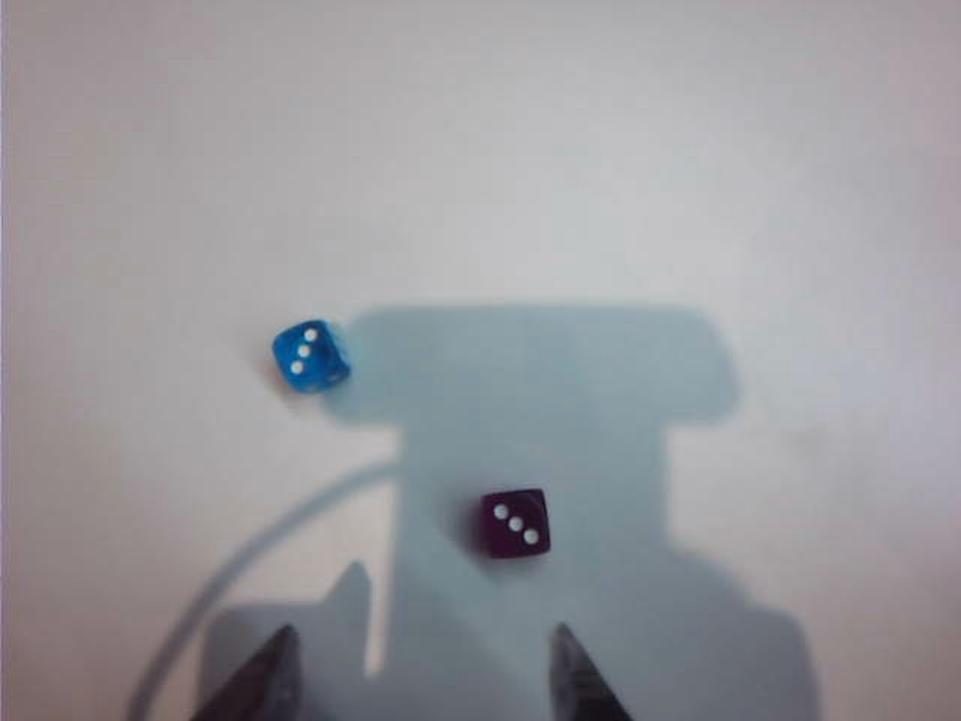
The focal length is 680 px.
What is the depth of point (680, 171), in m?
0.151
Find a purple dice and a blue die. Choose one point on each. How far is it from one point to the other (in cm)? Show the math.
Purple dice: pixel (515, 529), depth ≈ 12.5 cm
Blue die: pixel (311, 359), depth ≈ 13.5 cm
Gap in the image plane ≈ 5.1 cm
Depth gap = 13.5 - 12.5 = 1.0 cm
Straight-line distance = sqrt(gap in the image plane^2 + depth gap^2) = sqrt(5.1^2 + 1.0^2) = 5.2 cm
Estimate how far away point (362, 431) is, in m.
0.142
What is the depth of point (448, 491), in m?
0.139
